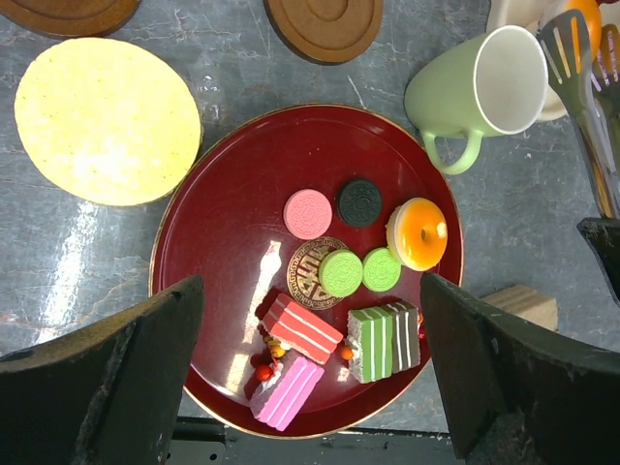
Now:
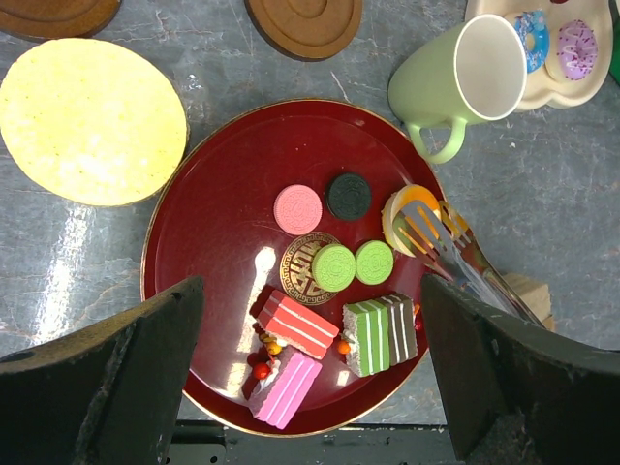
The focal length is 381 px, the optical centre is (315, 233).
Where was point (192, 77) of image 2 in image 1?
[208, 78]
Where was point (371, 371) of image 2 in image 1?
[373, 378]
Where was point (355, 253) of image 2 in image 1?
[362, 259]
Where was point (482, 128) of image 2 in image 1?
[499, 138]
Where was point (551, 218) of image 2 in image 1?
[563, 231]
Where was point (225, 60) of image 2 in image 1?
[241, 61]
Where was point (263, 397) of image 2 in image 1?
[264, 399]
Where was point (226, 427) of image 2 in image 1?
[226, 426]
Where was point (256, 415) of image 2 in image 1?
[256, 416]
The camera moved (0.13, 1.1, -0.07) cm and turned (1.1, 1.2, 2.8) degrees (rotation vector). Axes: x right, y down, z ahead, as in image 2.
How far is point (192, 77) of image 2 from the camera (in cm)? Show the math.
Same point in image 1: (208, 78)
Lens distortion: small
Corrected for the turn = (208, 78) rotated by (-1.1, -1.2, -2.8) degrees = (193, 91)
Parallax in y = 91 − 77 = 14 px
Pixels from centre = 91 − 233 = -142 px
Depth = (focal length × move down − pixels from centre × move ahead) / parallax = (381 × 1.1 − (-142) × (-0.07)) / 14 = (419.1 − 9.94) / 14 = 409.16 / 14 = 29.2 cm
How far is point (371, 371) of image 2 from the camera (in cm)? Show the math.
Same point in image 1: (373, 378)
Lens distortion: small
Corrected for the turn = (373, 378) rotated by (-1.1, -1.2, -2.8) degrees = (372, 383)
Parallax in y = 383 − 371 = 12 px
Pixels from centre = 383 − 233 = 150 px
Depth = (focal length × move down − pixels from centre × move ahead) / parallax = (381 × 1.1 − 150 × (-0.07)) / 12 = (419.1 − (-10.5)) / 12 = 429.6 / 12 = 35.8 cm
